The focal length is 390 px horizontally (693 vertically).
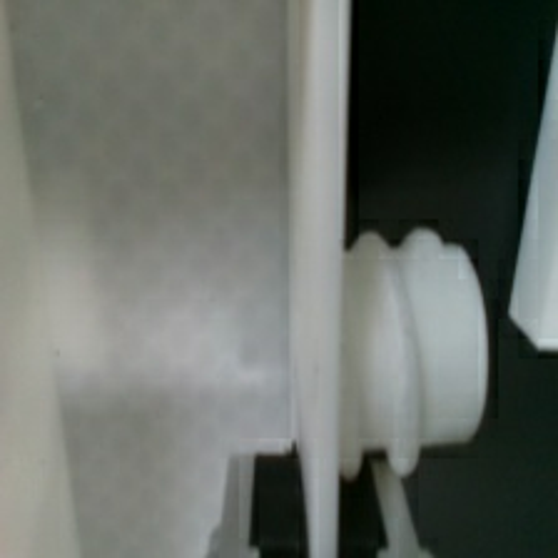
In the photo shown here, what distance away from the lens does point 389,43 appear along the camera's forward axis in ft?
0.32

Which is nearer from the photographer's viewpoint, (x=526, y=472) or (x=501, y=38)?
(x=501, y=38)

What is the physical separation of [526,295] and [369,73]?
0.05m

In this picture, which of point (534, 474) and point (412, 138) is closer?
point (412, 138)

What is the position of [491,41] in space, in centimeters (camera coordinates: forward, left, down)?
(9.9, -5.2, -3.3)

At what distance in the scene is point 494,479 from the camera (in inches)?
4.92

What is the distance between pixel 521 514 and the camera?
0.13m

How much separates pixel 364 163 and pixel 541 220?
1.82 inches

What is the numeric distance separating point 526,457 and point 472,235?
48 mm

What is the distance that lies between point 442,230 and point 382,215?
0.02m

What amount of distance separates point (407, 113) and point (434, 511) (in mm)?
72

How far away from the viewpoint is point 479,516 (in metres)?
0.13

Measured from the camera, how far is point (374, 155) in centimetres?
10.2

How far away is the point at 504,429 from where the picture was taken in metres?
0.12

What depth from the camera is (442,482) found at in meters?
0.12

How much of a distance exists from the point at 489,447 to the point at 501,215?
4.2cm

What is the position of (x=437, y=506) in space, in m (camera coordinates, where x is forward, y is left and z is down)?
(0.125, -0.049, 0.041)

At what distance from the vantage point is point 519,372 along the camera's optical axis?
11.8cm

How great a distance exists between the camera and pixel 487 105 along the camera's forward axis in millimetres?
102

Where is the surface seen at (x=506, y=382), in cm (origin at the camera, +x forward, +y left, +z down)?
(11.9, -6.7, 1.8)
